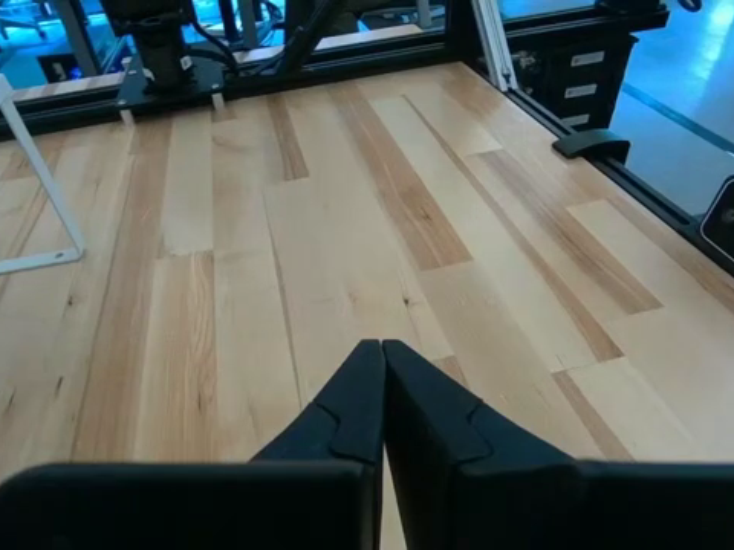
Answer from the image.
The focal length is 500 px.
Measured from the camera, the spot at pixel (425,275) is 35 cm away.
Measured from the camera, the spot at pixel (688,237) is 36 cm away.
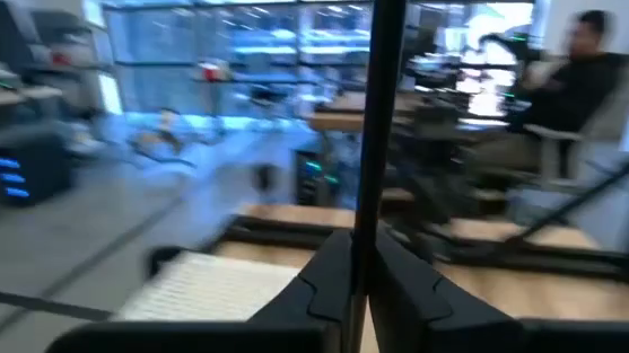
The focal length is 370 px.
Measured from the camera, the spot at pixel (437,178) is 51 cm away.
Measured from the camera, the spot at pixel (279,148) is 493 cm away.
